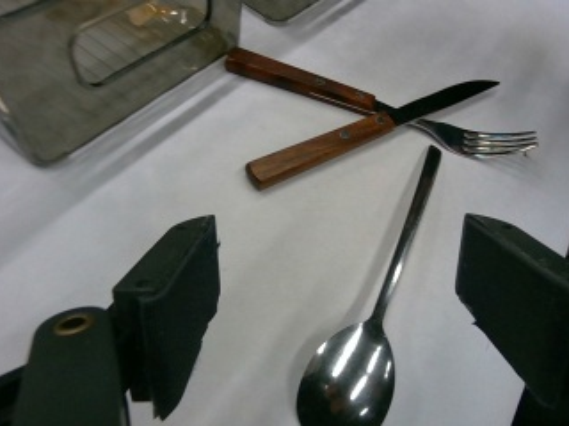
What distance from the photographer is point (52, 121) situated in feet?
0.594

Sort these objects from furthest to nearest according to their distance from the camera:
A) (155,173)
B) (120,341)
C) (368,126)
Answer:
(368,126)
(155,173)
(120,341)

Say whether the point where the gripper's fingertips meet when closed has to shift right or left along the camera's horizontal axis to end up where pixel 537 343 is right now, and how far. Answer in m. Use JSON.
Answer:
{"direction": "right", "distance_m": 0.032}

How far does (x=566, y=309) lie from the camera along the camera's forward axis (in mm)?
64

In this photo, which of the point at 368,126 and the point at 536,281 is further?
the point at 368,126

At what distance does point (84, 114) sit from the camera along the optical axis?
0.633 feet

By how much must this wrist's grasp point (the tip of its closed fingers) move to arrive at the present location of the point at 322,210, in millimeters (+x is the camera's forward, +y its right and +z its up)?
(96, 4, 9)

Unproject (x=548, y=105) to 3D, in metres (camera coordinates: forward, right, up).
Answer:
(0.285, 0.205, 0.084)

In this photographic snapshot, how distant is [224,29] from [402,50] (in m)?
0.139

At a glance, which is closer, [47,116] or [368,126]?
[47,116]

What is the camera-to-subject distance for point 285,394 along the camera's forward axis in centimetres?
16.0

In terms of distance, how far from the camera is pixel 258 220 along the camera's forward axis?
200 mm

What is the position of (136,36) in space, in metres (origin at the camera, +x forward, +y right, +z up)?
(0.191, -0.072, 0.086)

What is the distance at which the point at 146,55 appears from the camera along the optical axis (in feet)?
0.663

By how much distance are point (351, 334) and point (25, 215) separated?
159 mm

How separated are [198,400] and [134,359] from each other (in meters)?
0.099

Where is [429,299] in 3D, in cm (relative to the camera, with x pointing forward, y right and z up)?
(19.0, 7.3, -4.3)

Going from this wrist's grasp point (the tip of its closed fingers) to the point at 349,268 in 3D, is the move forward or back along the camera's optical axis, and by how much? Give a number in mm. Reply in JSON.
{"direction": "forward", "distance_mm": 80}

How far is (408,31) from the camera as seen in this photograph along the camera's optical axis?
30.7 centimetres

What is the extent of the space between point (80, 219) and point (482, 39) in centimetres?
33.1

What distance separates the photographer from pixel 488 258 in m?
0.086

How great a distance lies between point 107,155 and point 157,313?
164mm

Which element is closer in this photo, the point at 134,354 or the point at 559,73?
the point at 134,354

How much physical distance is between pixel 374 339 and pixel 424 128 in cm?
14.5

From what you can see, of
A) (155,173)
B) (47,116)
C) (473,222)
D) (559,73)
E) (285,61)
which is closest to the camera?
(473,222)

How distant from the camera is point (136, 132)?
0.714 ft

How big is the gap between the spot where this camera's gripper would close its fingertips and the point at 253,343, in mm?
81
